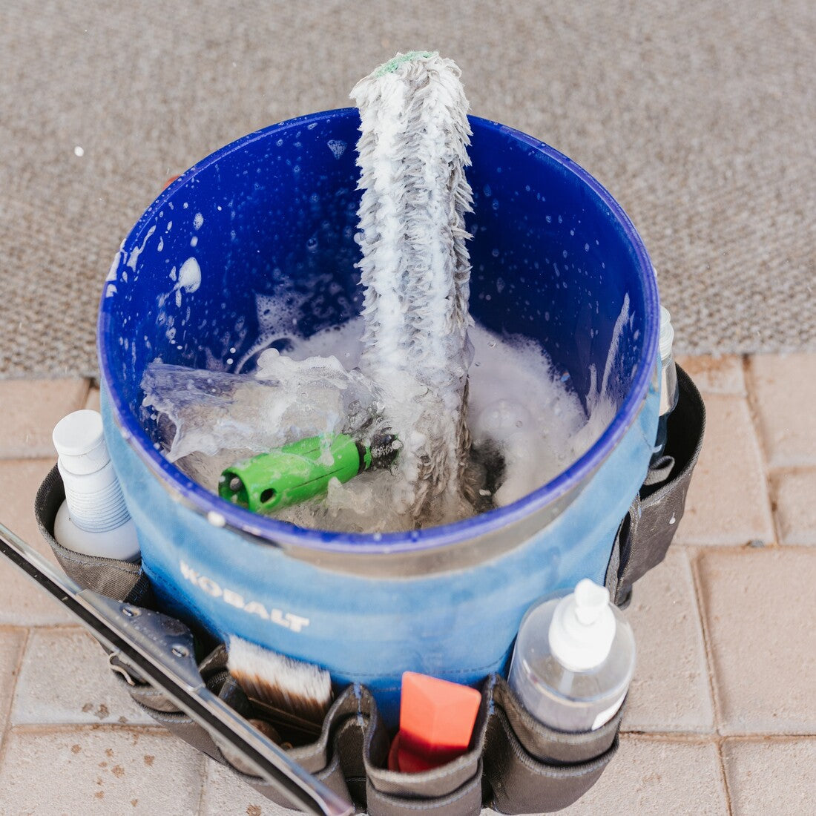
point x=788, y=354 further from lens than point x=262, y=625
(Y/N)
Y
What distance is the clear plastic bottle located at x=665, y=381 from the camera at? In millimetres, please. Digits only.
750
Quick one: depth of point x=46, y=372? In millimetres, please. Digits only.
959
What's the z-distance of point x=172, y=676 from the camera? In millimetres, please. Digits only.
631
